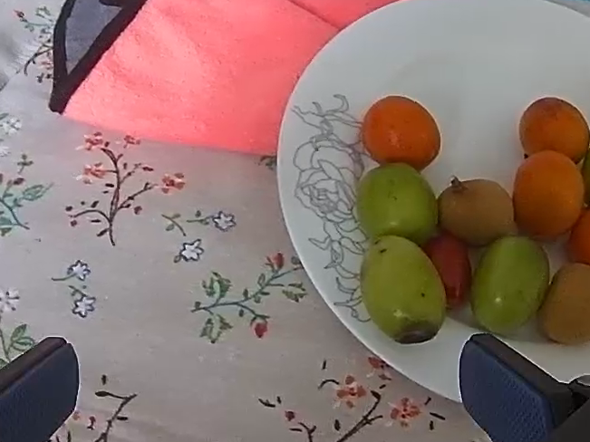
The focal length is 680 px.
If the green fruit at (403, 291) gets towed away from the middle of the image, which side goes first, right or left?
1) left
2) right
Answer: 2
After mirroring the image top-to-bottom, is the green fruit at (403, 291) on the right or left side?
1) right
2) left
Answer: 1
